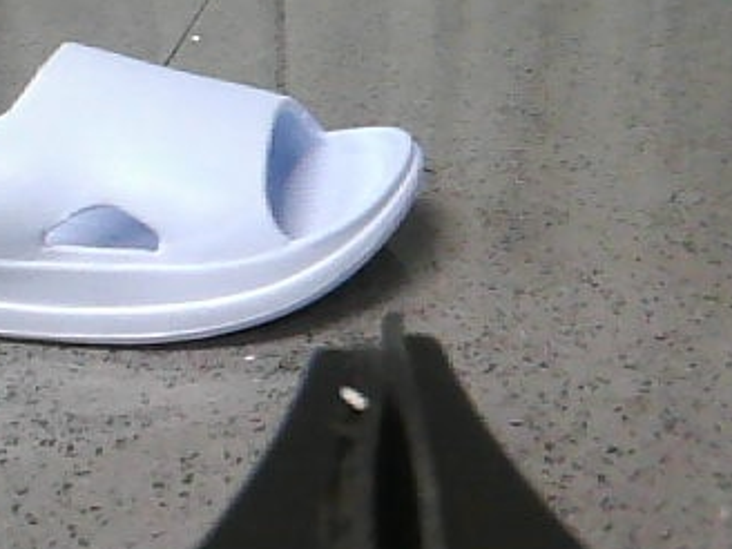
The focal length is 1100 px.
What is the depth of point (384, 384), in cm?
10.2
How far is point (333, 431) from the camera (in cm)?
9.3
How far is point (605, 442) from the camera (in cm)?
26.5
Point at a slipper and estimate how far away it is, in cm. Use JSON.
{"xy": [143, 204], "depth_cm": 30.4}
